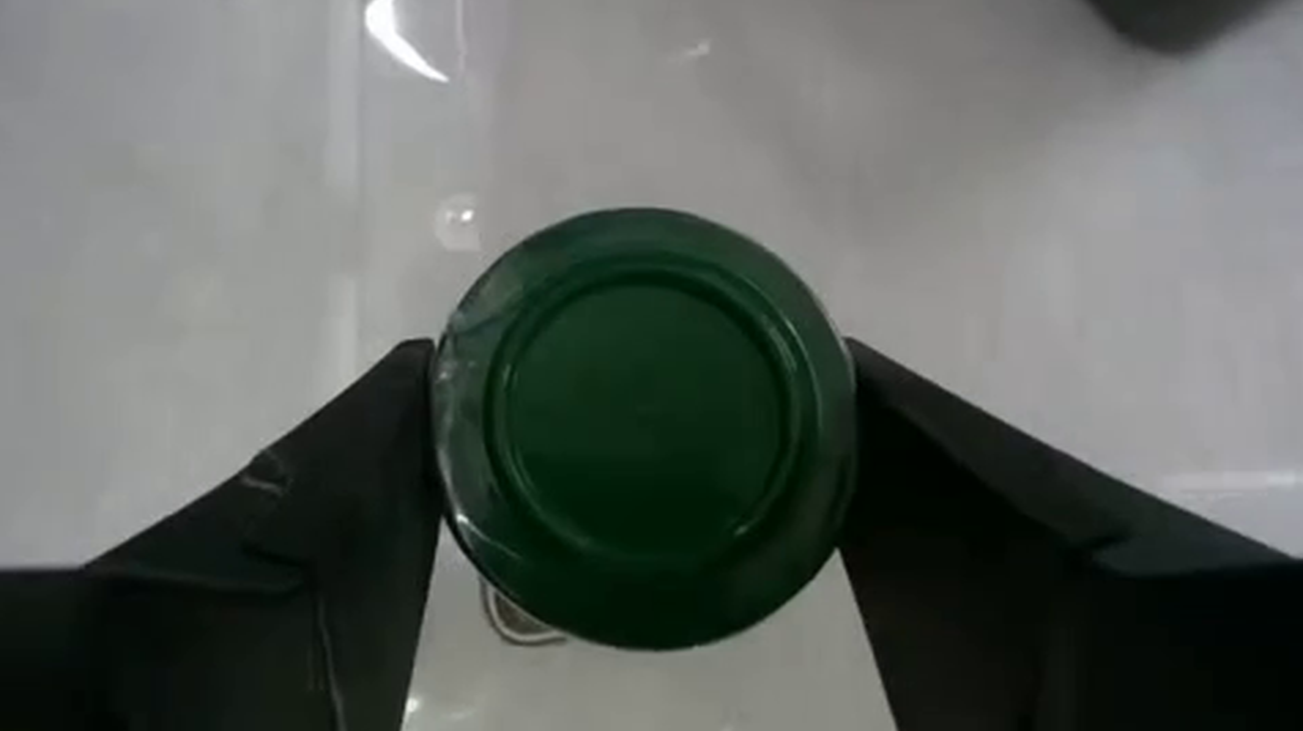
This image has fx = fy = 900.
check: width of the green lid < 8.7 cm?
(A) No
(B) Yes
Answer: B
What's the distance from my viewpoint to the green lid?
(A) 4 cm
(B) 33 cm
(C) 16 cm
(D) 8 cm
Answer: D
